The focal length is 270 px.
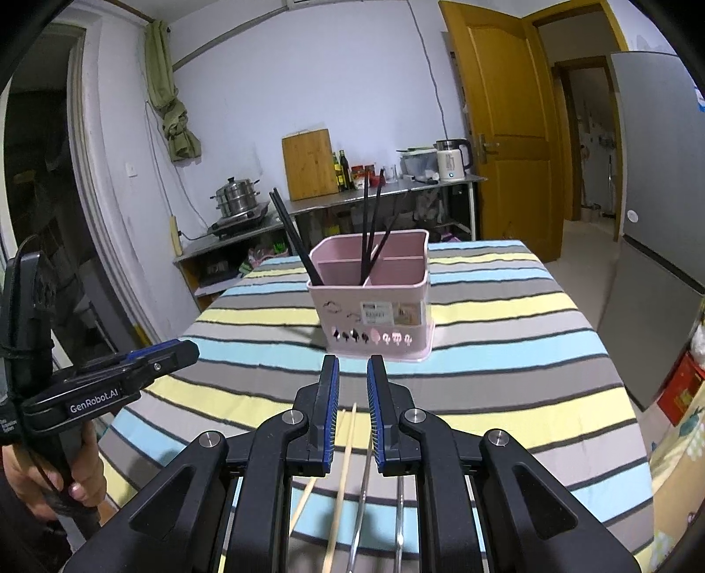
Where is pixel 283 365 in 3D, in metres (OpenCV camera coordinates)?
(-0.097, 0.099, 0.372)

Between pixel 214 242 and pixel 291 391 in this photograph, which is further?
pixel 214 242

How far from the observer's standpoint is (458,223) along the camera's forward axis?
1.613 metres

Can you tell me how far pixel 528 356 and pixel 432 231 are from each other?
1420mm

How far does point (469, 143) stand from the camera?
1207mm

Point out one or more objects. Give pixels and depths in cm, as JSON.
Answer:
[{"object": "yellow door", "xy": [507, 110], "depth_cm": 117.8}, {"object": "steamer pot", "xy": [236, 196], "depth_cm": 135.9}, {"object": "pink utensil holder", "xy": [375, 304], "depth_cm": 30.8}, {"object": "kettle", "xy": [452, 159], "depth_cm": 124.1}, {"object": "cutting board", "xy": [309, 165], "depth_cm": 156.8}]

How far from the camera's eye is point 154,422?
0.981ft

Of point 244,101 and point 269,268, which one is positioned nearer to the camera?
point 269,268

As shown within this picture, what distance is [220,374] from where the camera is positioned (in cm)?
37.6

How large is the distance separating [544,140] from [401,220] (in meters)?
1.224

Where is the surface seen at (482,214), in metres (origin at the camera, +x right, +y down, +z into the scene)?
(0.824, -0.507, 1.503)

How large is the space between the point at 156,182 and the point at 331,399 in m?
1.720

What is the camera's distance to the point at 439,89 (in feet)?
4.567

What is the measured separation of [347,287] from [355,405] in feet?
0.444

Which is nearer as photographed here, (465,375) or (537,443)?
(537,443)

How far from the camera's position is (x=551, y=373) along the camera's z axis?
243 mm

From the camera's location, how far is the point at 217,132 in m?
1.418

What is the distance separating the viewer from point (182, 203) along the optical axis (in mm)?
1458
